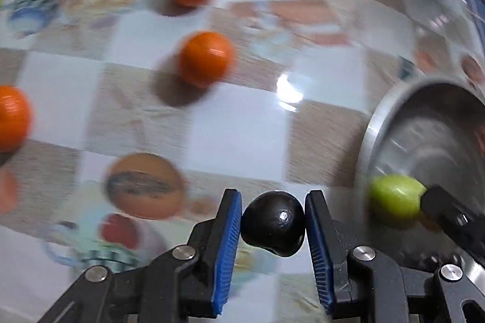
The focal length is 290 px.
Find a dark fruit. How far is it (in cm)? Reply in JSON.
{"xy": [273, 231], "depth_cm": 11.0}
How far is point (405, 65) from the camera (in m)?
0.256
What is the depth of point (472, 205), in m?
0.246
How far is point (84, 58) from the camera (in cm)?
16.9
